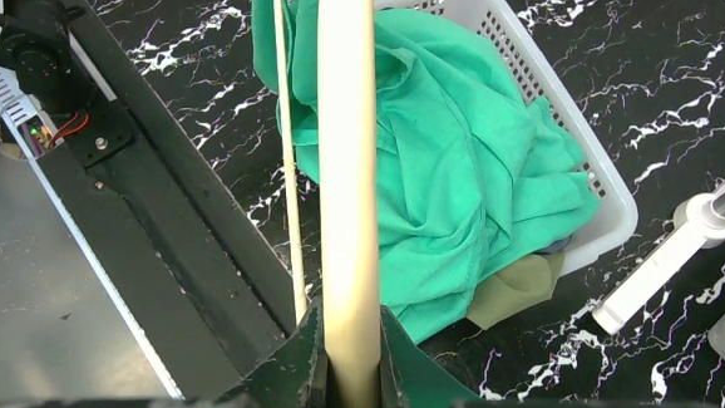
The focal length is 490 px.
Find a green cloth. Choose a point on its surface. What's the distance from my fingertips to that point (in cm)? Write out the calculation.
Where the fingertips would meet: at (355, 309), depth ~ 14.9 cm
Green cloth: at (524, 283), depth ~ 39.9 cm
Ahead = object depth - fingertip depth = 39.9 - 14.9 = 25.0 cm
Right of the fingertips ~ 13.5 cm
Down from the fingertips ~ 1.1 cm
Straight-line distance = sqrt(ahead**2 + right**2 + down**2) = sqrt(25.0**2 + 13.5**2 + 1.1**2) = 28.4 cm
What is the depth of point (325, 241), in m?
0.100
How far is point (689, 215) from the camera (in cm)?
54.1
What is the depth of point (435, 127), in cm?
39.9
